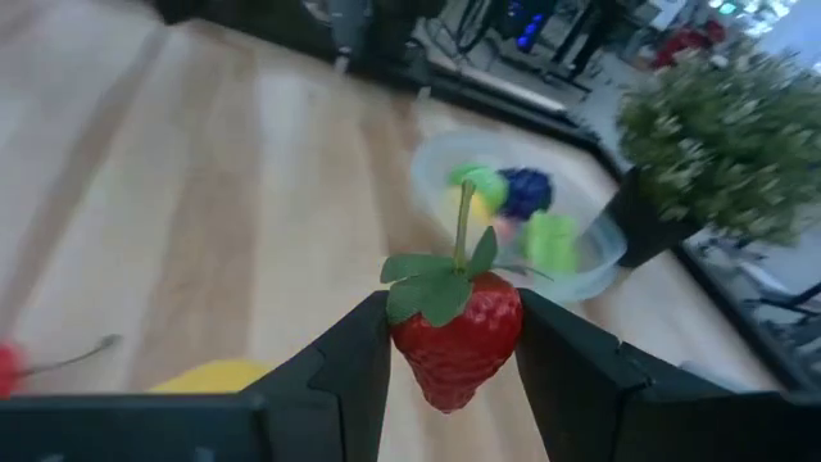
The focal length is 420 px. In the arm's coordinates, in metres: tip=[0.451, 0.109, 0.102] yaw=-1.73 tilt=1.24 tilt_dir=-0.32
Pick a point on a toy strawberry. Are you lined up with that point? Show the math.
Toy strawberry: pixel (454, 306)
Spot straight below the gripper: (452, 304)
Error right in the picture: about -0.007 m
Error up in the picture: about -0.012 m
Picture right, in the arm's axes = (cos(yaw), sin(yaw)) = (cos(-1.73), sin(-1.73)) = (-0.159, -0.987)
Picture up, in the arm's axes = (-sin(yaw), cos(yaw)) = (0.987, -0.159)
Move = error right * picture right + error up * picture up = -0.007 * (-0.159, -0.987) + (-0.012) * (0.987, -0.159) = (-0.011, 0.009) m
Target = tip + move = (0.451, 0.109) + (-0.011, 0.009) = (0.440, 0.118) m
Distance to move = sqrt((-0.011)^2 + 0.009^2) = 0.014 m
Lined up (within 0.02 m)? 0.014 < 0.02, so yes
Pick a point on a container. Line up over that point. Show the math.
Container: pixel (454, 148)
Spot straight below the gripper: (452, 304)
Error right in the picture: about 0.066 m
Error up in the picture: about 0.252 m
Picture right, in the arm's axes = (cos(yaw), sin(yaw)) = (cos(-1.73), sin(-1.73)) = (-0.159, -0.987)
Picture up, in the arm's axes = (-sin(yaw), cos(yaw)) = (0.987, -0.159)
Move = error right * picture right + error up * picture up = 0.066 * (-0.159, -0.987) + 0.252 * (0.987, -0.159) = (0.238, -0.105) m
Target = tip + move = (0.451, 0.109) + (0.238, -0.105) = (0.689, 0.004) m
Distance to move = sqrt(0.238^2 + (-0.105)^2) = 0.260 m
Lined up before moving (within 0.02 m)? 0.260 >= 0.02, so no
